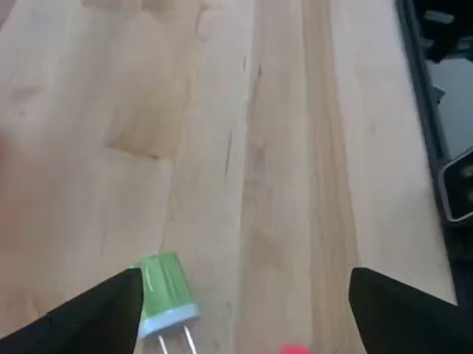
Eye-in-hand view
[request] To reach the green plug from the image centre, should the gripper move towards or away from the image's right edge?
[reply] away from
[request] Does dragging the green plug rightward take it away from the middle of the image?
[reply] no
